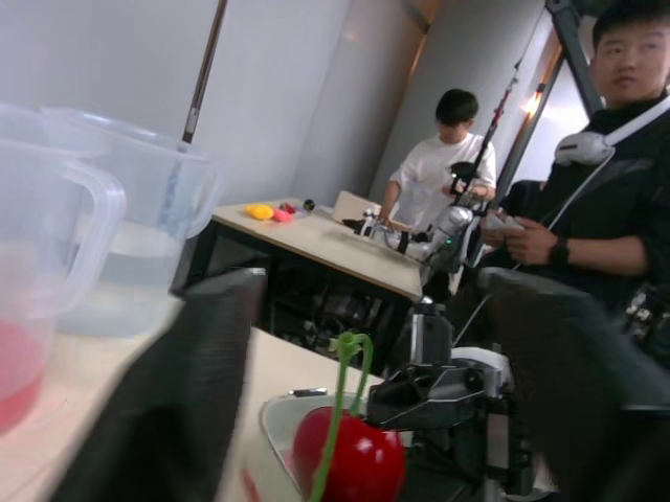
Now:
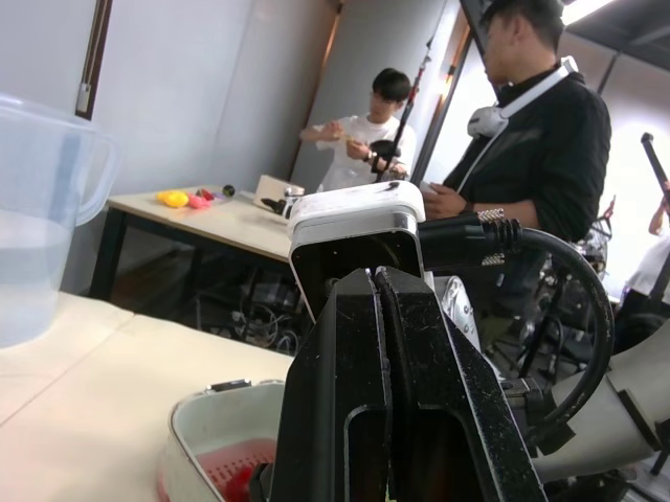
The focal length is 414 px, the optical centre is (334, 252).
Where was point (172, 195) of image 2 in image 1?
[259, 207]
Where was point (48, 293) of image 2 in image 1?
[164, 296]
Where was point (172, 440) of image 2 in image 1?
[260, 434]
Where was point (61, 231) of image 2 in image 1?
[175, 243]
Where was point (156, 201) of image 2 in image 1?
[245, 213]
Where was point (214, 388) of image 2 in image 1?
[295, 393]
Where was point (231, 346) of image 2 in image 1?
[307, 356]
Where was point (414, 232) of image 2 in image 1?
moved
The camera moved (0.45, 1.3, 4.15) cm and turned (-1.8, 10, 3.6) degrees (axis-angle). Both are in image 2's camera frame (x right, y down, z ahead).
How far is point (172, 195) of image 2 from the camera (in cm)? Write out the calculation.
In image 1: (259, 207)
Lens distortion: small
Without the rotation = (259, 207) rotated by (1.8, -10, -3.6) degrees = (177, 199)
Disparity in x = 177 − 172 = 5 px, too small to triangulate
Depth by eye ≈ 136.6 cm
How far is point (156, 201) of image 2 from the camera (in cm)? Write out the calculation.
In image 1: (245, 213)
Lens distortion: small
Without the rotation = (245, 213) rotated by (1.8, -10, -3.6) degrees = (162, 206)
Disparity in x = 162 − 156 = 6 px, too small to triangulate
Depth by eye ≈ 135.6 cm
